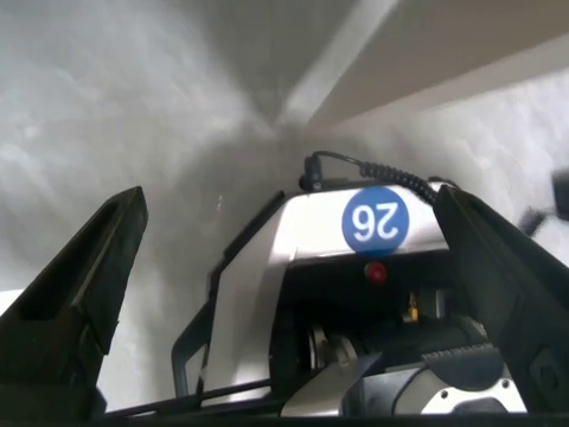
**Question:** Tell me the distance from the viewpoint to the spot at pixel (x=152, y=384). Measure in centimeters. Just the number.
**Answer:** 79.5

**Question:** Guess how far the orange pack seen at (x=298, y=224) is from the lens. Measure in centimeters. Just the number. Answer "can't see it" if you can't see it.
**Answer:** can't see it

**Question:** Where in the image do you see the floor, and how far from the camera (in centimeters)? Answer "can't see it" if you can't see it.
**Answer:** (x=123, y=107), 68.2 centimeters

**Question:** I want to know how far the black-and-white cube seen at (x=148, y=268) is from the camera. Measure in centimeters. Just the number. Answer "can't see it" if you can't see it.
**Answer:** can't see it

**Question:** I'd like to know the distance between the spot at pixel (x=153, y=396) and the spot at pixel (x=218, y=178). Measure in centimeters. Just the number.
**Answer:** 48.4

